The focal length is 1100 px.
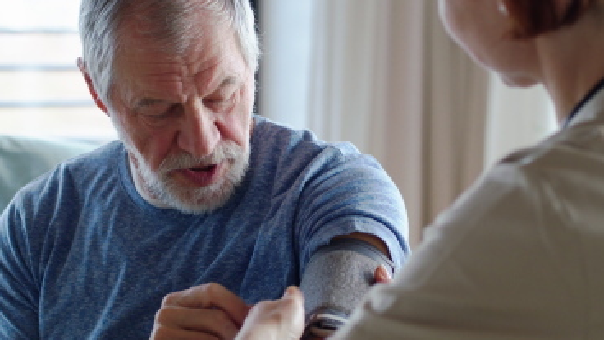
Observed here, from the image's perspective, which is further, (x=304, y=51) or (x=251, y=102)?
(x=304, y=51)

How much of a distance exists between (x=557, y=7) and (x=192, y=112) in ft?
2.30

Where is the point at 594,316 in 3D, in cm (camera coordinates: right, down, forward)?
(23, 11, 86)

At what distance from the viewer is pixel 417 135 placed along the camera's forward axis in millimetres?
3063

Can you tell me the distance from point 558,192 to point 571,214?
0.02 metres

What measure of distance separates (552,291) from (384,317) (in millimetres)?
132

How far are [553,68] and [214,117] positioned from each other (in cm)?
66

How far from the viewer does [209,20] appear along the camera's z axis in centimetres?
151

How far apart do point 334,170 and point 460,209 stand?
596mm

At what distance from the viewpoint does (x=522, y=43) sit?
3.23 feet

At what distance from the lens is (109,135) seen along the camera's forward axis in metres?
3.29

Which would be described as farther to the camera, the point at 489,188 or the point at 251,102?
the point at 251,102

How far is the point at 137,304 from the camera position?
5.03ft

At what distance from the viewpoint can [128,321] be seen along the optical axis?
1.53 meters

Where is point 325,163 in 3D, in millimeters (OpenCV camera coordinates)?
(33, -9, 1519)

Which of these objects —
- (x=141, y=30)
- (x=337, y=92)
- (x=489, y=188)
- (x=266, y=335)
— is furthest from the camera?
(x=337, y=92)

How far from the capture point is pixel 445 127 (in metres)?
3.10

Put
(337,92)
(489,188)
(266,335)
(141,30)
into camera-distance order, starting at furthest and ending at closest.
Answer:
(337,92), (141,30), (266,335), (489,188)

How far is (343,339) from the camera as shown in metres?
0.89

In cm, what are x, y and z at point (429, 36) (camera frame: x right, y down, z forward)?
(36, -37, 310)

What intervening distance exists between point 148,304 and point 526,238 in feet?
2.58

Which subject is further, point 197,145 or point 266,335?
point 197,145

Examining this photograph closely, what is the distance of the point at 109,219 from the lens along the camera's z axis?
162 centimetres
